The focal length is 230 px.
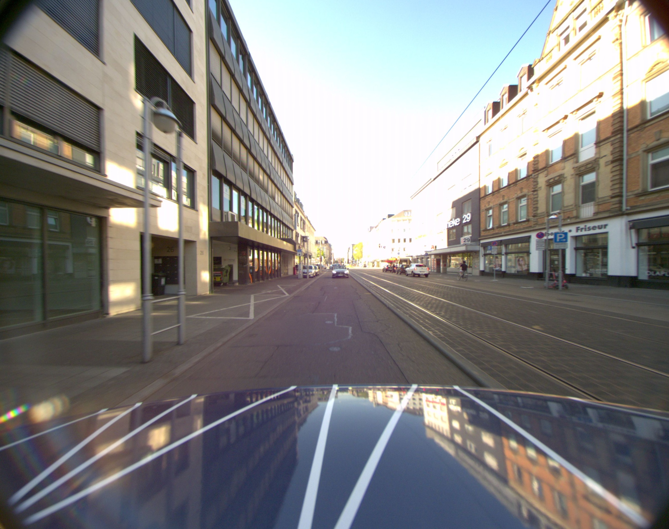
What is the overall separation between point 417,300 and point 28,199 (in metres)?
11.4

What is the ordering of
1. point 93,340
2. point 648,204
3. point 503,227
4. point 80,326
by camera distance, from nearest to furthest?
point 93,340 → point 80,326 → point 648,204 → point 503,227

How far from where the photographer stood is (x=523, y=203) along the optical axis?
21124 mm

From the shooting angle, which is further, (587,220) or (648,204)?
(587,220)

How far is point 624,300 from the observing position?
998 centimetres

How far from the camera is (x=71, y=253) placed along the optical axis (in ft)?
22.9

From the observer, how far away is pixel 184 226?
10168 millimetres

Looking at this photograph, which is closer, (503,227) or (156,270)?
(156,270)

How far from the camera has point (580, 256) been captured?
16470 millimetres

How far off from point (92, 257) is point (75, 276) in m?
1.16

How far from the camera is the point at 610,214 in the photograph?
45.5 feet

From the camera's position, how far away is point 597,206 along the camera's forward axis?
48.4 feet

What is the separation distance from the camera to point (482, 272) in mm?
26685

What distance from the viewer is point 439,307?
314 inches

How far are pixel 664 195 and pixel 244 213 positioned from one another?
2382 centimetres

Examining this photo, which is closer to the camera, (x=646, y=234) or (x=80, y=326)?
(x=80, y=326)

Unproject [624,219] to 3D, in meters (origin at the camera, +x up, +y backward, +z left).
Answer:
(2.69, -13.41, -16.51)

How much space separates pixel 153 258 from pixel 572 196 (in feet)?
85.9

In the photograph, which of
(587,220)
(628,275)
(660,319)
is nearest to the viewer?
(660,319)

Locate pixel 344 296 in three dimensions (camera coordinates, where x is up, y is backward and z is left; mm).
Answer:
(-1463, -11661, -457)

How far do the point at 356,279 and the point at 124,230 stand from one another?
17124 millimetres

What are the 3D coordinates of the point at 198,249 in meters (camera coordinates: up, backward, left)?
(0.86, -11.19, 6.54)

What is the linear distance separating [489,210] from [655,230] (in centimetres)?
1393
